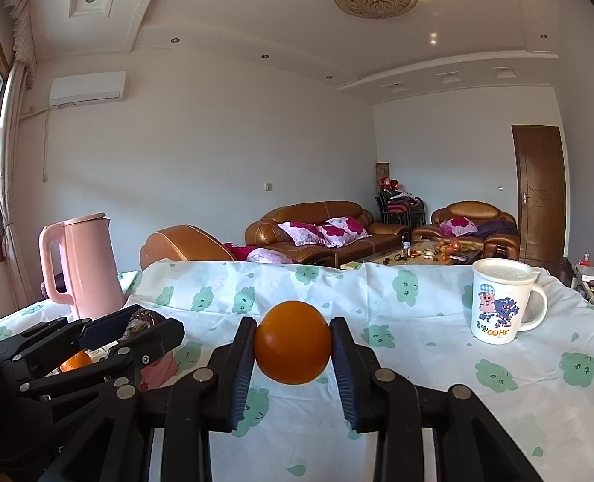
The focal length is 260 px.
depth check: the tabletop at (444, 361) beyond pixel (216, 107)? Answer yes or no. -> No.
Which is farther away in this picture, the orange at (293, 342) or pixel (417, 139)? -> That would be pixel (417, 139).
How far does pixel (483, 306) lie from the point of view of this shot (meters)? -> About 0.266 m from the camera.
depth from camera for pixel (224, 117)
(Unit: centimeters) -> Close to 268.4 cm.
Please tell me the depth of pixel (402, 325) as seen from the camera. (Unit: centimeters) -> Looks like 34.7 cm.
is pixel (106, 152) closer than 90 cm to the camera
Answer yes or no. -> No.
